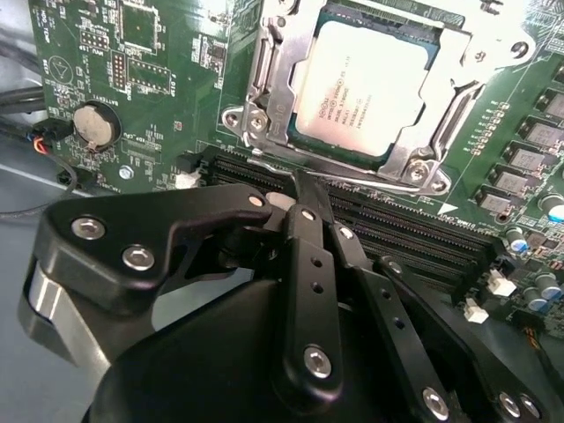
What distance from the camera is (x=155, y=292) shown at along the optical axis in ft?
0.23

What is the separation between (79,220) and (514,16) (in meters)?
0.14

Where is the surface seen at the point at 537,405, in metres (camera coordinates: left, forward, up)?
(-0.062, 0.083, -0.047)

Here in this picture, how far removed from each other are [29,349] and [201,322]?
9.4 cm

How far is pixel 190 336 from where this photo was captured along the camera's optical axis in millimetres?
67

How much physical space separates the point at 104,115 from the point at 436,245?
0.555 feet

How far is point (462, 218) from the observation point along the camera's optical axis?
0.16m

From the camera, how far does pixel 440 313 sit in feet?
0.35

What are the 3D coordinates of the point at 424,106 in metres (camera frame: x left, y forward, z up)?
(-0.053, 0.129, 0.038)

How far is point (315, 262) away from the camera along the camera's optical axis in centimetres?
9.7

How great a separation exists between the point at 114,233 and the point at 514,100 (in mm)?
140

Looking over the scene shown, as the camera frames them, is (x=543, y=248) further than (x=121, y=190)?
No

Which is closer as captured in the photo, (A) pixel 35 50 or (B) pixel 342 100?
(B) pixel 342 100

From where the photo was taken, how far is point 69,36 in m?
0.15

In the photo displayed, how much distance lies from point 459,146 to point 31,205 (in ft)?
0.67

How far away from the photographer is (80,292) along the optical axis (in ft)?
0.23

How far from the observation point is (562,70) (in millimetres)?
118

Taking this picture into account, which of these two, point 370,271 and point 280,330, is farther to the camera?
point 370,271

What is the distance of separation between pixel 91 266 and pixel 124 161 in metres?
0.13

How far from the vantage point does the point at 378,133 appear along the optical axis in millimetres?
138

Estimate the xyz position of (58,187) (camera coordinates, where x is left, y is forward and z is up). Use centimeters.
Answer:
(12.4, 19.2, 1.2)

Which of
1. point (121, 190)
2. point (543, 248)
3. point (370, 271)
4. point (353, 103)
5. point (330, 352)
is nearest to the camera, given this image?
point (330, 352)

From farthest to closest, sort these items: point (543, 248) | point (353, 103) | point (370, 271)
1. point (543, 248)
2. point (353, 103)
3. point (370, 271)
